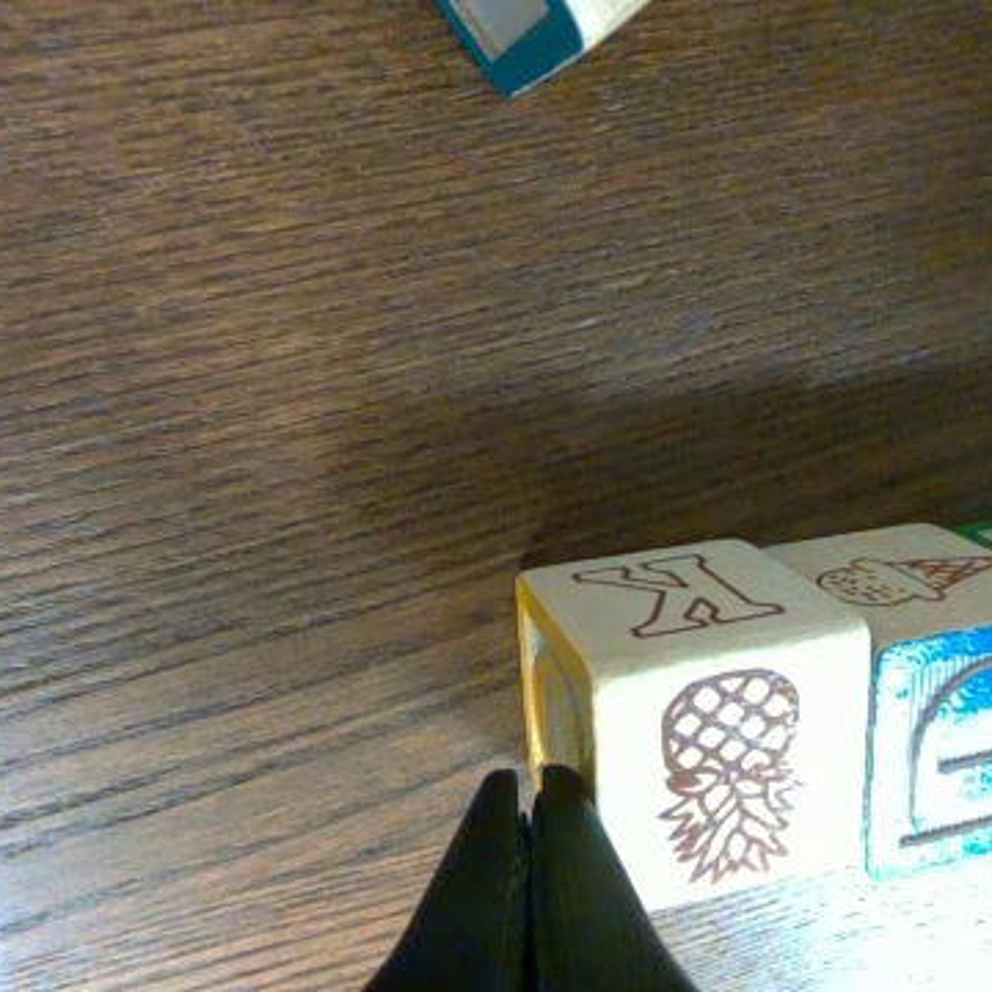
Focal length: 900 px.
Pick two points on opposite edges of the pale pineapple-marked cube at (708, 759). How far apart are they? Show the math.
Real size ≈ 3.8 cm
Edge pixels: (677, 550), (728, 890)
Apparent size = √((728 - 677)² + (890 - 550)²) = 344 px
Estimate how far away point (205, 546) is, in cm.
10.3
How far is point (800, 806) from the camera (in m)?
0.09
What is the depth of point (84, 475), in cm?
9.8
